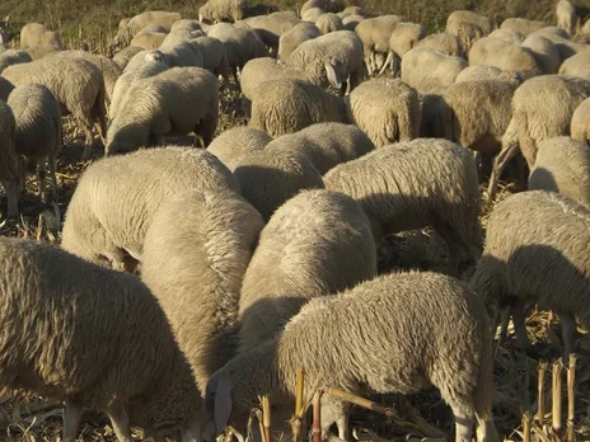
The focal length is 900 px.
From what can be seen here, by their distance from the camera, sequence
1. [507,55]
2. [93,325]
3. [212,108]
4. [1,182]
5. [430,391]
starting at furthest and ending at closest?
[507,55]
[212,108]
[1,182]
[430,391]
[93,325]

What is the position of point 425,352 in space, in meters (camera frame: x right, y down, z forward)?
(0.66, 0.67, 4.56)

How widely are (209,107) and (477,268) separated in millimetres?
6354

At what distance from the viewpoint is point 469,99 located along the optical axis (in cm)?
1081

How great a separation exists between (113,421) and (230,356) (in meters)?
0.94

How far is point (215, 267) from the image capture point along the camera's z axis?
5560 mm

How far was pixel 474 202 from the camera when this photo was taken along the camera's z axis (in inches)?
301

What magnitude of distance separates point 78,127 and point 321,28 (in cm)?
1083

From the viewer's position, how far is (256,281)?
538 cm

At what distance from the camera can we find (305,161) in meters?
7.46

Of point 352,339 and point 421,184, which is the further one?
point 421,184

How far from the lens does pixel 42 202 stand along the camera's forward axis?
33.8 feet

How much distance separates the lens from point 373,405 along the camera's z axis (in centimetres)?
415

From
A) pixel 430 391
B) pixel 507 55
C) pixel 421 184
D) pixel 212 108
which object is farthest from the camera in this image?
pixel 507 55

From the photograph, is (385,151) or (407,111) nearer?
(385,151)

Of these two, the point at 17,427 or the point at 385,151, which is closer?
the point at 17,427

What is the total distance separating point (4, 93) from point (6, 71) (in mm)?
1905

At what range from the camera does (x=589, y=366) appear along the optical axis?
5.88 m

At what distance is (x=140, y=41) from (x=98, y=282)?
16.4 metres

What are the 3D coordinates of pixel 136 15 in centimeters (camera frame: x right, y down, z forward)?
(-496, -644, 2803)

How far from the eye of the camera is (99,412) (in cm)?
487

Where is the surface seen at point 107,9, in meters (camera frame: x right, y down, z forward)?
(-6.48, -7.31, 30.87)

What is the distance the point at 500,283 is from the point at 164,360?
108 inches
